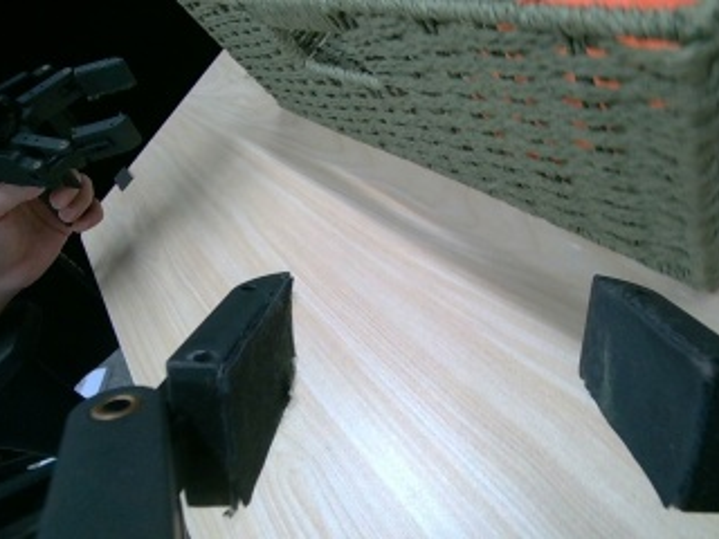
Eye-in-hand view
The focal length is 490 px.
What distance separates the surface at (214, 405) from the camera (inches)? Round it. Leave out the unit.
3

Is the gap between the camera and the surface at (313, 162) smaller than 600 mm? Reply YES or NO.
YES

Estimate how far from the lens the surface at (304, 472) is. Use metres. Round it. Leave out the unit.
0.25

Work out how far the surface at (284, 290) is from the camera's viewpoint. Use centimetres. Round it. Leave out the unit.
10

